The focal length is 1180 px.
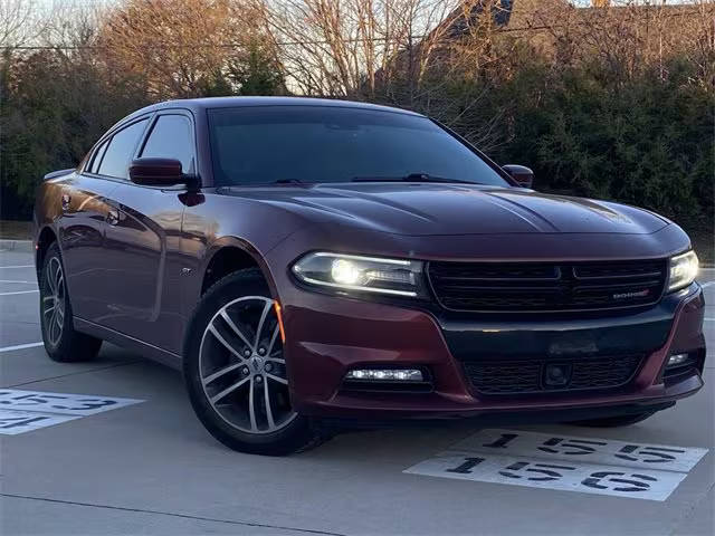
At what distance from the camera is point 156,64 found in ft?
97.7

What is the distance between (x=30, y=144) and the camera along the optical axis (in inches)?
1141

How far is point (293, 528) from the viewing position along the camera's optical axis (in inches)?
161

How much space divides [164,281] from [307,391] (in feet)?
4.83

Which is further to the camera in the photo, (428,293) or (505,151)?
(505,151)

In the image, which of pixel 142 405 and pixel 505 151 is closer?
pixel 142 405

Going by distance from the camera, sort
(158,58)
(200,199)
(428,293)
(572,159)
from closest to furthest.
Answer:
(428,293) < (200,199) < (572,159) < (158,58)

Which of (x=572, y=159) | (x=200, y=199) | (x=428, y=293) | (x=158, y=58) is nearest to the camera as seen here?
(x=428, y=293)

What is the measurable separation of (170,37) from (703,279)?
17961mm

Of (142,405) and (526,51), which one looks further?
(526,51)

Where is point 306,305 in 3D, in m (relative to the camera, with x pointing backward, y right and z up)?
(-4.66, -0.20, -0.15)

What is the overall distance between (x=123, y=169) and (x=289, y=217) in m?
2.44

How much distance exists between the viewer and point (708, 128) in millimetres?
23891

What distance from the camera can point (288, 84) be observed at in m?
27.7

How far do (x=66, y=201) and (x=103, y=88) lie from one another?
22.6 metres

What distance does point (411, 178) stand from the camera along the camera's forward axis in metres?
6.03

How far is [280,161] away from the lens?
594cm

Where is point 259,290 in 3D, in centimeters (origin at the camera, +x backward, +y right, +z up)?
(-502, -41, -10)

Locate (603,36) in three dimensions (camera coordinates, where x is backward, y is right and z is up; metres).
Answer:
(-25.75, 5.36, 5.04)

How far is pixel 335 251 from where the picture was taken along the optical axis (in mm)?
4660

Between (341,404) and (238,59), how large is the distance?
24.1m

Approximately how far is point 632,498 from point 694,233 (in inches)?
811

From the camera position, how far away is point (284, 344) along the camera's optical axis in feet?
15.6
